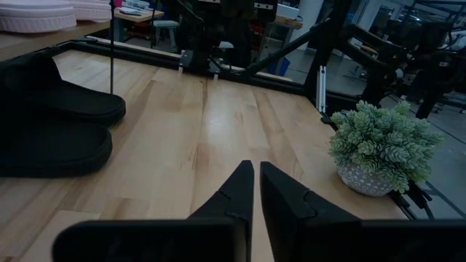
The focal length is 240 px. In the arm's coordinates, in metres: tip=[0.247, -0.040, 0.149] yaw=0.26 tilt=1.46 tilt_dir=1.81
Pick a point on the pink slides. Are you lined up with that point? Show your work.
Pink slides: pixel (36, 14)
Going straight down, the gripper lands: below the picture
Error right in the picture ~ -0.214 m
Error up in the picture ~ 0.164 m
Picture right, in the arm's axes = (cos(yaw), sin(yaw)) = (cos(0.26), sin(0.26)) = (0.966, 0.257)
Picture up, in the arm's axes = (-sin(yaw), cos(yaw)) = (-0.257, 0.966)
Move = error right * picture right + error up * picture up = -0.214 * (0.966, 0.257) + 0.164 * (-0.257, 0.966) = (-0.249, 0.103) m
Goal = tip + move = (0.247, -0.040) + (-0.249, 0.103) = (-0.002, 0.063) m
Length of the move = sqrt((-0.249)**2 + 0.103**2) = 0.269 m
Lined up (within 0.02 m)? 0.269 >= 0.02, so no
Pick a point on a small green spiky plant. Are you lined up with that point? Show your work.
Small green spiky plant: pixel (382, 148)
Going straight down, the gripper lands: below the picture
Error right in the picture ~ 0.218 m
Error up in the picture ~ 0.200 m
Picture right, in the arm's axes = (cos(yaw), sin(yaw)) = (cos(0.26), sin(0.26)) = (0.966, 0.257)
Picture up, in the arm's axes = (-sin(yaw), cos(yaw)) = (-0.257, 0.966)
Move = error right * picture right + error up * picture up = 0.218 * (0.966, 0.257) + 0.200 * (-0.257, 0.966) = (0.159, 0.249) m
Goal = tip + move = (0.247, -0.040) + (0.159, 0.249) = (0.406, 0.209) m
Length of the move = sqrt(0.159**2 + 0.249**2) = 0.295 m
Lined up (within 0.02 m)? 0.295 >= 0.02, so no
